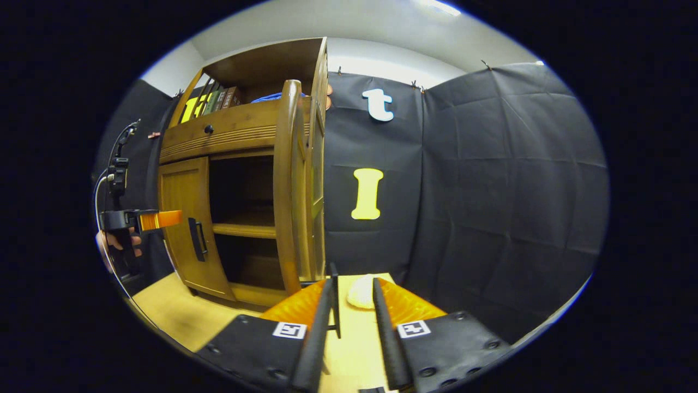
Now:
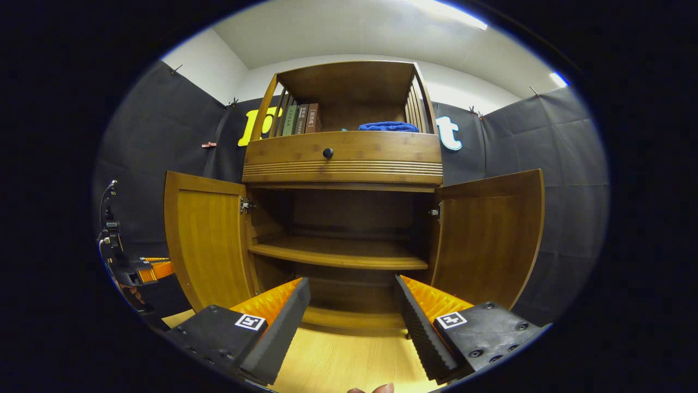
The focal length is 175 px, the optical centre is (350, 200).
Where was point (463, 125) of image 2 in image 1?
[399, 98]
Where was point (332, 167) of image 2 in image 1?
[212, 141]
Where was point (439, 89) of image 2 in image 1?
[383, 66]
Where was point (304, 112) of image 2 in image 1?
[222, 96]
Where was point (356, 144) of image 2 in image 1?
[233, 117]
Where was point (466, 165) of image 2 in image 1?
[398, 135]
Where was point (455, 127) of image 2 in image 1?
[388, 99]
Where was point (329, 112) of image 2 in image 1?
[252, 93]
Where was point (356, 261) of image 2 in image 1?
[240, 229]
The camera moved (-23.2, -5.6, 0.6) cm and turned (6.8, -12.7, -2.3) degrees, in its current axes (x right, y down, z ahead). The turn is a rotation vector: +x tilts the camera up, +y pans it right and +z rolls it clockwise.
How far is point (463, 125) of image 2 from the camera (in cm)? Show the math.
Same point in image 1: (399, 98)
Lens distortion: too large to triangulate
Estimated depth: about 97.8 cm
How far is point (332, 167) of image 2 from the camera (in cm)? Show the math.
Same point in image 1: (212, 141)
Lens distortion: too large to triangulate
Estimated depth: about 41.7 cm
